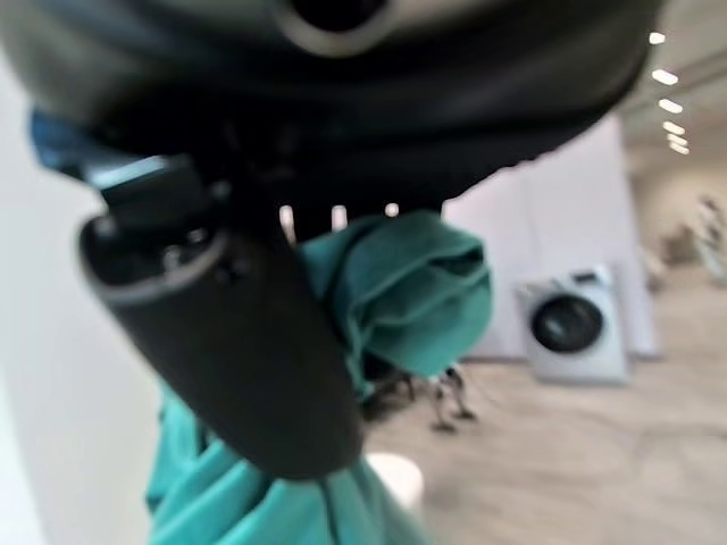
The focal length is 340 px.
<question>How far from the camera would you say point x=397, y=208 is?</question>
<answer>That's 87 mm.</answer>
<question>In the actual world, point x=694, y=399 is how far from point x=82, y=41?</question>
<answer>It's about 2103 mm.</answer>
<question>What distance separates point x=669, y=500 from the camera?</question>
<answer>Somewhere near 1011 mm.</answer>
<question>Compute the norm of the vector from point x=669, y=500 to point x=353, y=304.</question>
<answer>Approximately 1462 mm.</answer>
